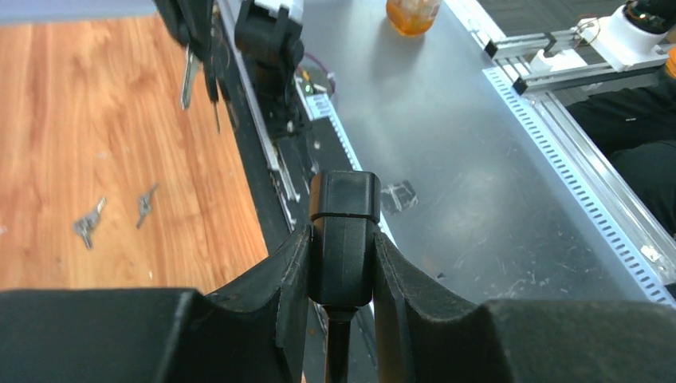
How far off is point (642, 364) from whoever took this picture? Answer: 3.0 cm
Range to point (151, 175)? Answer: 46.6 cm
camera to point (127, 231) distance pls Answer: 42.4 cm
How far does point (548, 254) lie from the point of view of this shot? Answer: 50.9 cm
